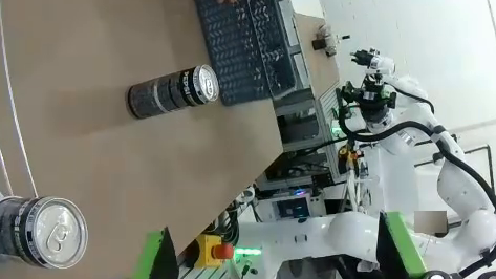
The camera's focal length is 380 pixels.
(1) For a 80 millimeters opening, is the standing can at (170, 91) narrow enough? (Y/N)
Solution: Y
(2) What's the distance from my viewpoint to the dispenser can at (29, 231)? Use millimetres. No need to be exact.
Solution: around 229 millimeters
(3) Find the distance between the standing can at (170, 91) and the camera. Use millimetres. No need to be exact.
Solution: around 538 millimeters
